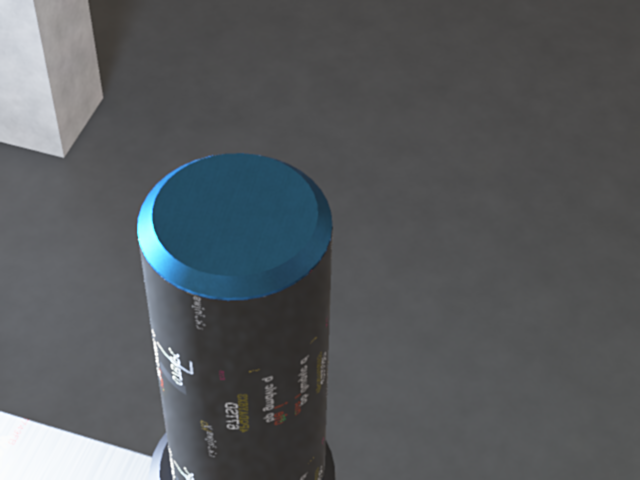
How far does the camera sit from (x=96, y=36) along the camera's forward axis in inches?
84.63

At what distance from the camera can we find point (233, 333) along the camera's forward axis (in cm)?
33.7

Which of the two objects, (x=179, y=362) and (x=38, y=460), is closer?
(x=179, y=362)

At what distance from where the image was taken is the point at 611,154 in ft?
6.494

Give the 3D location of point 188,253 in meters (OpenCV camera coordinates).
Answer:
(-0.035, 0.004, 0.330)

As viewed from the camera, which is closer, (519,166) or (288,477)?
(288,477)

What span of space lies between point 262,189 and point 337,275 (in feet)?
4.809

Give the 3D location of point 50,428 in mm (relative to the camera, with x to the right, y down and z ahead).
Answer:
(-164, 115, 763)

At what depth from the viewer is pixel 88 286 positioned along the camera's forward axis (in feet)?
5.869

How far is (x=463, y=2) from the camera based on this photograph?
2225 mm

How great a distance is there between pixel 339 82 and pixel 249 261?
1.774m

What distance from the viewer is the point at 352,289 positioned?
1792 millimetres

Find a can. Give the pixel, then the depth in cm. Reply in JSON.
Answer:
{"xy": [240, 316], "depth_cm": 33.1}

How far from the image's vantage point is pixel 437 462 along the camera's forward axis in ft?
5.274

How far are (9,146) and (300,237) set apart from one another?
5.623 ft

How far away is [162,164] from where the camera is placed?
1951 millimetres

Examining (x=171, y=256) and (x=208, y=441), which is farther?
(x=208, y=441)

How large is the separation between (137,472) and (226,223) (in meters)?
0.439
